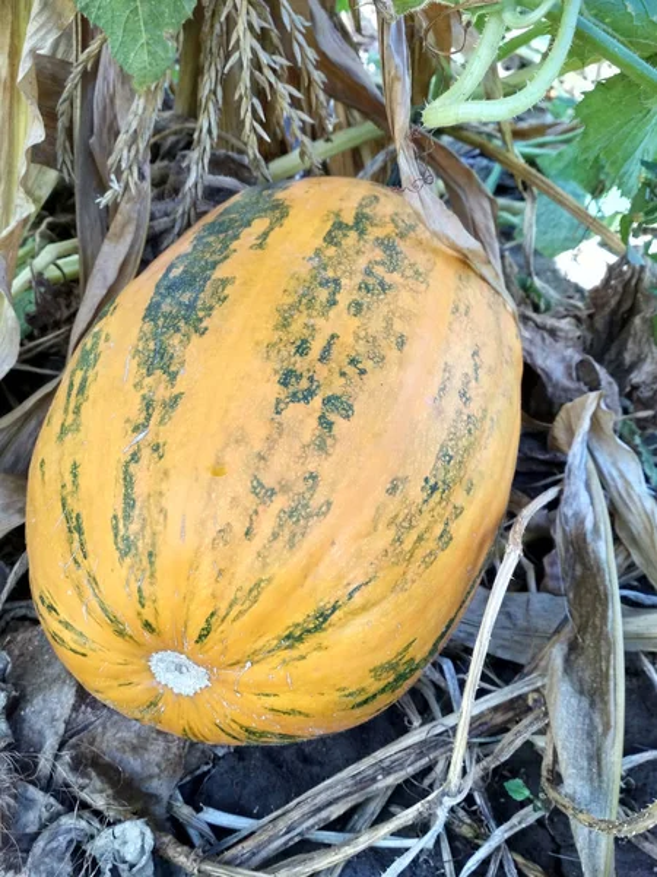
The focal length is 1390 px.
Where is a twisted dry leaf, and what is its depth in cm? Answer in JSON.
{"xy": [418, 171], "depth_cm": 82.5}
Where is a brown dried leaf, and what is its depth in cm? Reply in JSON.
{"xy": [92, 218], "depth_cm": 96.6}
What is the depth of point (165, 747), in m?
0.836
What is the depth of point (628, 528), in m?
0.928
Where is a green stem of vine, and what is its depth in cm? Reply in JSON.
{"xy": [475, 63], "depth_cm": 75.8}
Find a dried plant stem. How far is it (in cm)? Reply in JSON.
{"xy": [377, 775], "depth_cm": 83.8}
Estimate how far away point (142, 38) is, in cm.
75.4
